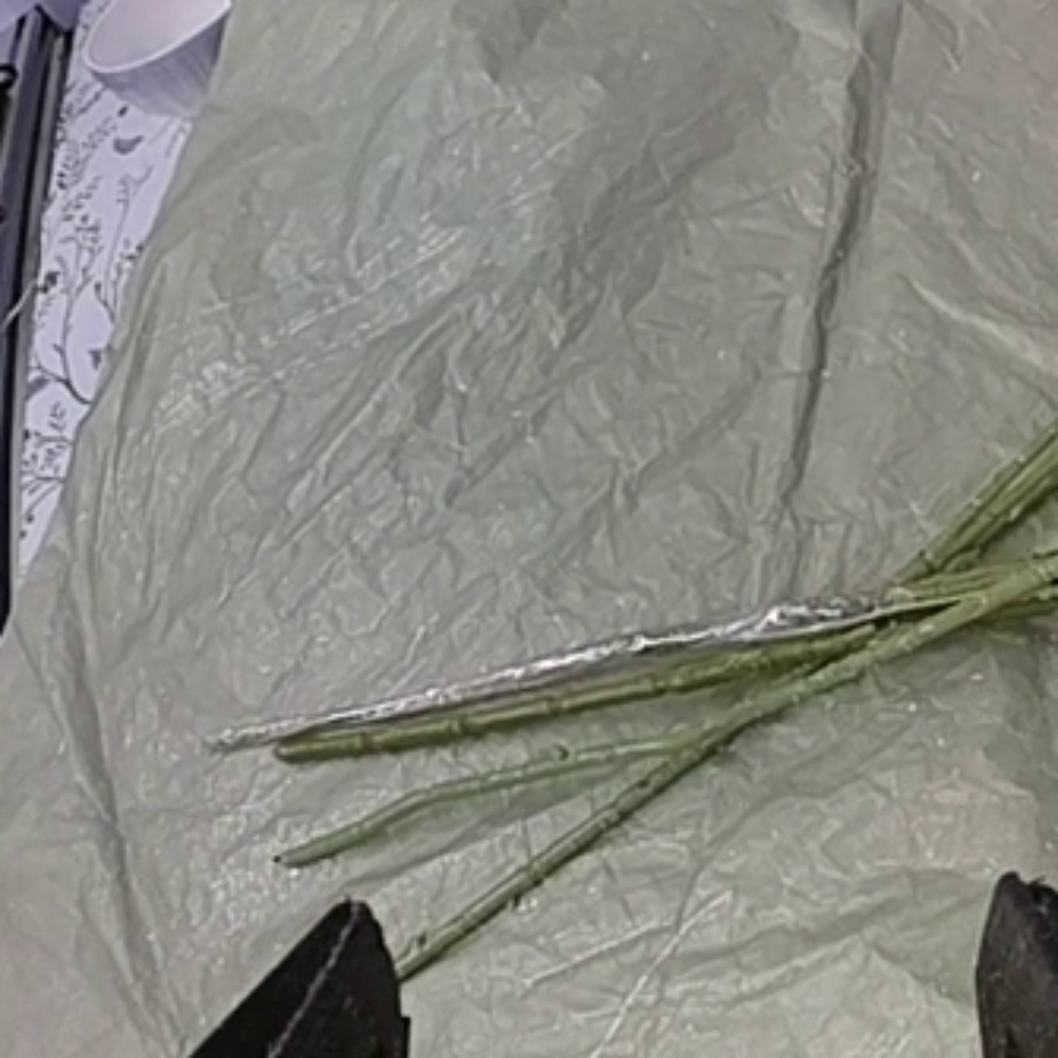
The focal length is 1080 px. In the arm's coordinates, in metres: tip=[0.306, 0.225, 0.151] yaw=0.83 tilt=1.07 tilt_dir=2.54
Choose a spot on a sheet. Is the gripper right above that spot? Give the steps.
Sheet: at (667, 162)
Where the gripper would land: (857, 1005)
Error right in the image: about -0.032 m
Error up in the image: about 0.241 m
Image right, in the arm's axes = (cos(yaw), sin(yaw)) = (cos(0.83), sin(0.83)) = (0.675, 0.738)
Image up, in the arm's axes = (-sin(yaw), cos(yaw)) = (-0.738, 0.675)
Move = error right * image right + error up * image up = -0.032 * (0.675, 0.738) + 0.241 * (-0.738, 0.675) = (-0.199, 0.139) m
Target = tip + move = (0.306, 0.225) + (-0.199, 0.139) = (0.107, 0.364) m
Distance to move = sqrt((-0.199)^2 + 0.139^2) = 0.243 m
Lined up (within 0.02 m)? 0.243 >= 0.02, so no
